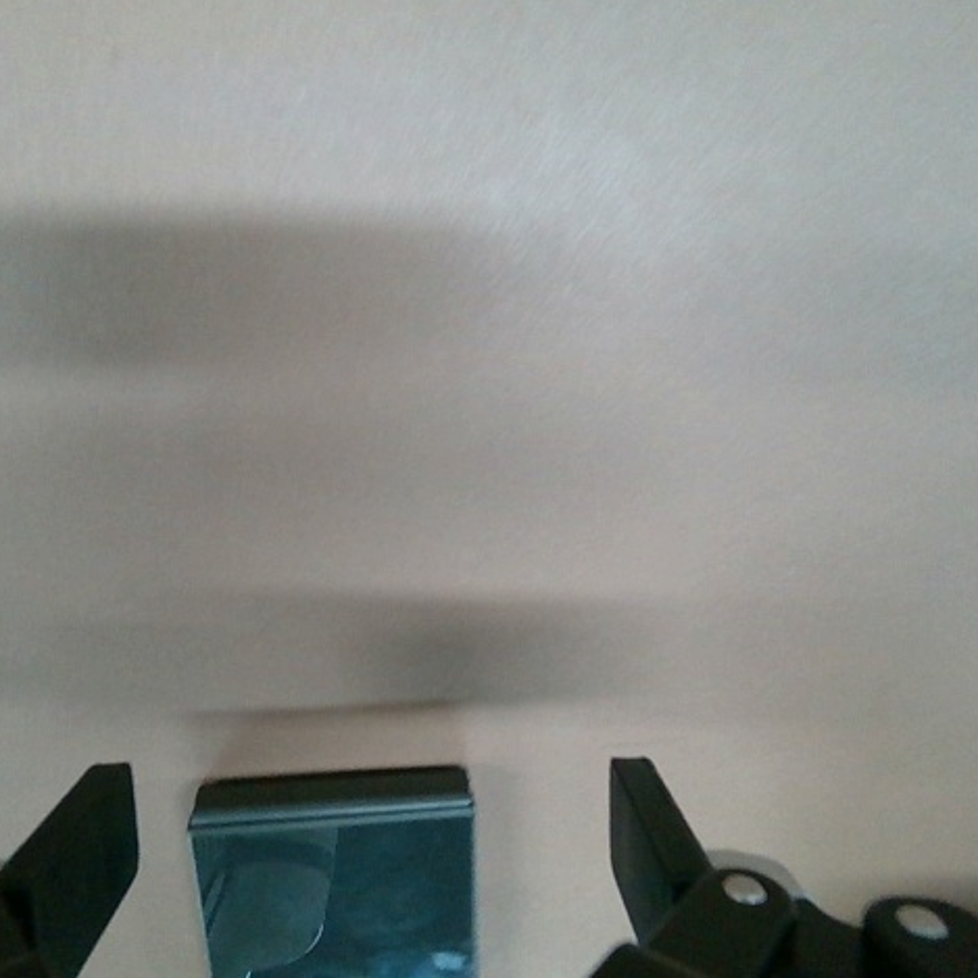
Q1. Quick one: is the glossy dark phone @ (332, 874) leftward of the tool tip? Return a boolean.
A1. true

Q2. tell me up or down in the wrist image to point at the glossy dark phone @ (332, 874)
A2. down

Q3. would 7.5 cm of forward travel leave the gripper short of the glossy dark phone @ (332, 874)
Return a boolean.
A3. false

